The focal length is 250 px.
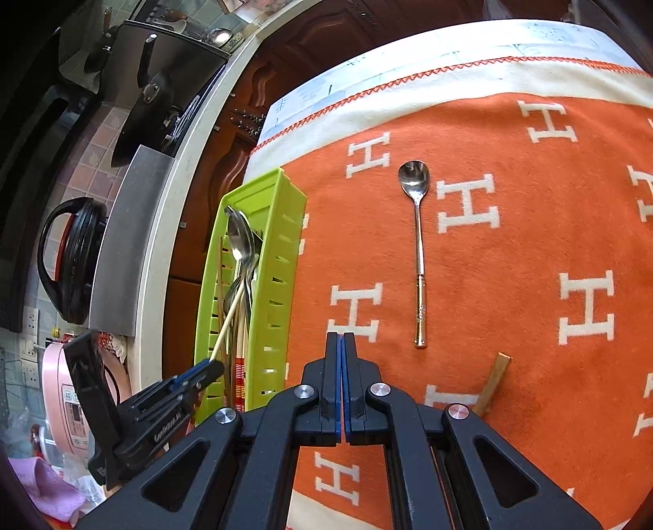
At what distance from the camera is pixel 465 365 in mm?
140

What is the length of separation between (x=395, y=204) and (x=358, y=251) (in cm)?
5.0

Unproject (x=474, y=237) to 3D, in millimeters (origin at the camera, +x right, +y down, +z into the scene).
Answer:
(93, -29, 152)

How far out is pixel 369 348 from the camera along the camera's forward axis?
18.2 cm

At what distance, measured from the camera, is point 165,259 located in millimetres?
326

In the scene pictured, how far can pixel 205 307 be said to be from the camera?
0.878 ft

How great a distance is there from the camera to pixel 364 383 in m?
0.086

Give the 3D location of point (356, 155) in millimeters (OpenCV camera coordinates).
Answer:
(19, -125, 228)

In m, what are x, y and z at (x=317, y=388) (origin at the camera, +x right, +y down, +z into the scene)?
(-0.007, 0.037, 0.081)

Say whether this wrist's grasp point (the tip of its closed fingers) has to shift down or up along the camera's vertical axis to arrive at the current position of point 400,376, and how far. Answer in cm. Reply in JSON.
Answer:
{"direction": "down", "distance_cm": 3.1}

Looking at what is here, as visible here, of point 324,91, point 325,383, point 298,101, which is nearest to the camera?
point 325,383

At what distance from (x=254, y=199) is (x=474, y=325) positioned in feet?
0.875

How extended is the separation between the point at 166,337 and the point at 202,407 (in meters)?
0.156

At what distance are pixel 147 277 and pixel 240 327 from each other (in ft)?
0.642

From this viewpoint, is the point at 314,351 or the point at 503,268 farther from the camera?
the point at 314,351

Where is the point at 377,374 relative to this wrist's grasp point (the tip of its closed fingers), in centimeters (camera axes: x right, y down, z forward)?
(1.4, -0.1, -3.9)

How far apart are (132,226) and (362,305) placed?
0.414 metres

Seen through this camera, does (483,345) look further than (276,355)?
No

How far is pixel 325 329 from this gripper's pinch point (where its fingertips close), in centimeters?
8.2

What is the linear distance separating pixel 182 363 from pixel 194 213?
0.875ft

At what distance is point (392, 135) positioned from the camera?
20.7 centimetres

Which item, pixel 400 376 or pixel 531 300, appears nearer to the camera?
pixel 531 300

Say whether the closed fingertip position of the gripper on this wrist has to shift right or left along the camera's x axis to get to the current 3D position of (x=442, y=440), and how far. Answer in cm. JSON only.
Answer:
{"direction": "right", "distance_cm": 3.2}

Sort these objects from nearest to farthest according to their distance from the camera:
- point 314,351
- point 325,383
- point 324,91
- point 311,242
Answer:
point 325,383 → point 314,351 → point 311,242 → point 324,91

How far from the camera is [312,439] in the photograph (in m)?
0.067

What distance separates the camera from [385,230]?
7.66 inches

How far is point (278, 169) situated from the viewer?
22.0 centimetres
